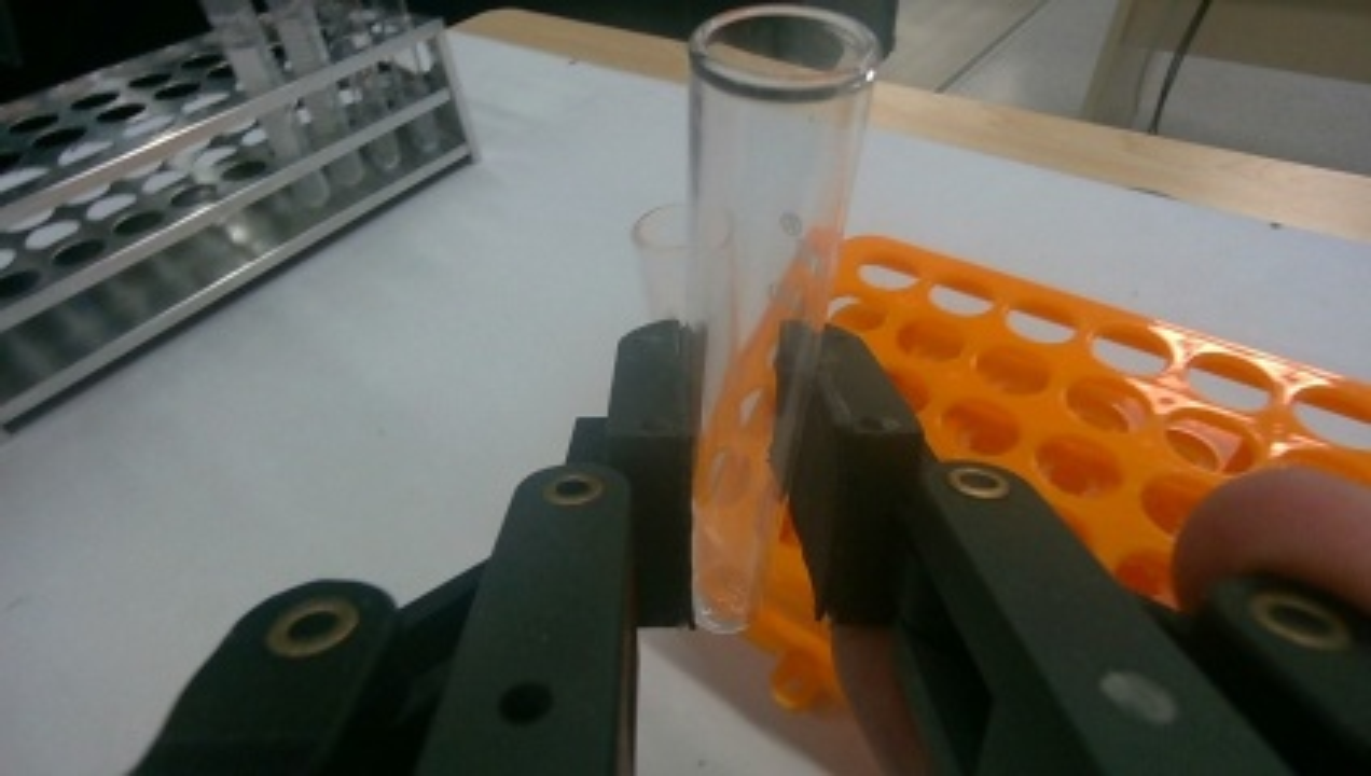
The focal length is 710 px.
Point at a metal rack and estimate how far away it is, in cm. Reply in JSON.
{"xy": [153, 211], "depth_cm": 28.3}
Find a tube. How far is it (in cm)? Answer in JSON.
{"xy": [758, 88], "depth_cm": 4.8}
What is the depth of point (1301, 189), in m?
0.34
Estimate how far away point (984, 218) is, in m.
0.31
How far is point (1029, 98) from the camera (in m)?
1.86
